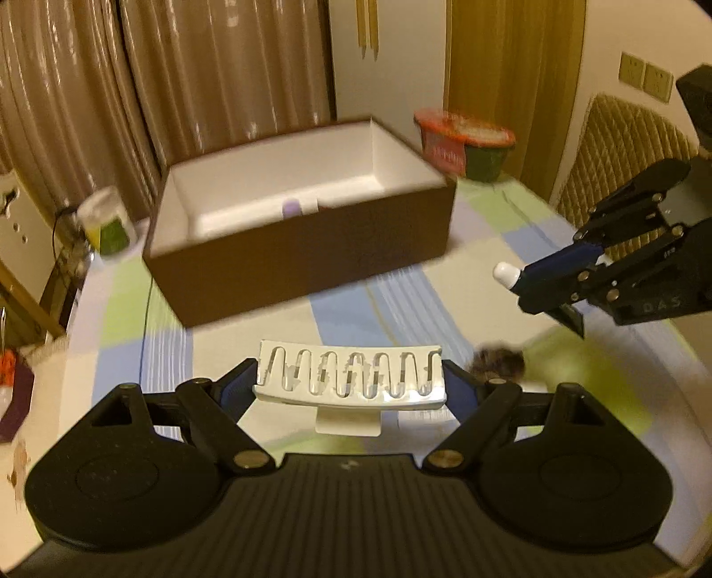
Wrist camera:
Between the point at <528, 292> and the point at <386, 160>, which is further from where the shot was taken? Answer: The point at <386, 160>
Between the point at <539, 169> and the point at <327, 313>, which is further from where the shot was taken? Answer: The point at <539, 169>
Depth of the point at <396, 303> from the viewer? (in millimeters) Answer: 376mm
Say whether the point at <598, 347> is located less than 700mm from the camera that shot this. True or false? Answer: True
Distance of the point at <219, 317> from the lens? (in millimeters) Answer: 361mm
